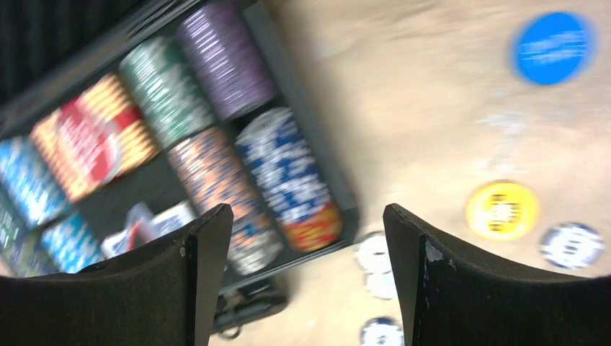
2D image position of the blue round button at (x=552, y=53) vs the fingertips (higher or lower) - higher
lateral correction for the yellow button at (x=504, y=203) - right
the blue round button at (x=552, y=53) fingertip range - 8.6 inches
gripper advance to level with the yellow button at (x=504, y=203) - 2.5 inches
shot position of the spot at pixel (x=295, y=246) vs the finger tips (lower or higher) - lower
